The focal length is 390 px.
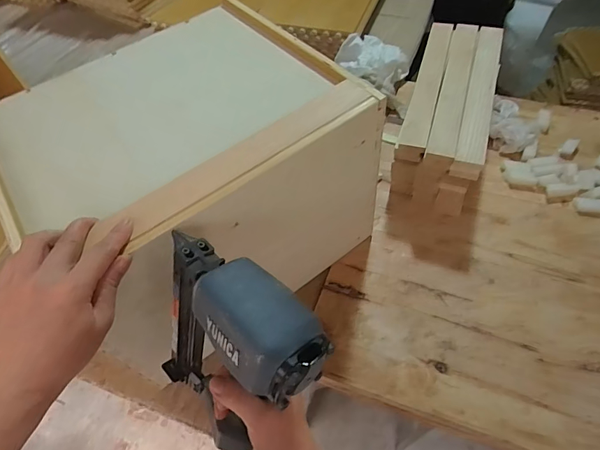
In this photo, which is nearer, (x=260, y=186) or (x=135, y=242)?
(x=135, y=242)

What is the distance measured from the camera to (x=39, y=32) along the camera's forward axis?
3.693ft

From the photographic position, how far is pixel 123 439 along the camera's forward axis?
1.251 meters

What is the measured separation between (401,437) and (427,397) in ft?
2.689

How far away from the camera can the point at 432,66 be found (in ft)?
2.250

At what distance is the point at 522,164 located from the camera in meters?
0.675

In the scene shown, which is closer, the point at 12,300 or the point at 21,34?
the point at 12,300

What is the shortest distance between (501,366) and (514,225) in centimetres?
23.8

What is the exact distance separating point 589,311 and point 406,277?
249mm

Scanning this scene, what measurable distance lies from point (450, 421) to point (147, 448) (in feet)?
3.564

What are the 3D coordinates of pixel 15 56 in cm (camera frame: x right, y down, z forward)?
(-75.0, -44.3, 104.6)

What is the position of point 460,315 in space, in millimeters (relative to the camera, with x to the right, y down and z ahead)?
(230, 129, 558)

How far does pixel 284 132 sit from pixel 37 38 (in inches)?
42.85

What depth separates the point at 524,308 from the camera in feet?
1.816

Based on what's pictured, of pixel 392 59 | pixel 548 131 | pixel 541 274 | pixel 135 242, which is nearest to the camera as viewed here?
pixel 135 242

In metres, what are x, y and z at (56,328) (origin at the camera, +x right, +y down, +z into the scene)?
(-0.177, 0.075, 0.288)

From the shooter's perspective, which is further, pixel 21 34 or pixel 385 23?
pixel 21 34

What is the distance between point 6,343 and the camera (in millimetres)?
282

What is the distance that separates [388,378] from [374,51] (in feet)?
2.281

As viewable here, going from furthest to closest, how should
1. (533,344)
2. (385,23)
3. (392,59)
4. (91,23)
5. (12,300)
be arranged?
(91,23) > (385,23) > (392,59) > (533,344) > (12,300)

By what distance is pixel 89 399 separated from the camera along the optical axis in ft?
4.352

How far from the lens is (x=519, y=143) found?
0.704 metres

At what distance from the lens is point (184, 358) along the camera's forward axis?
1.387 feet
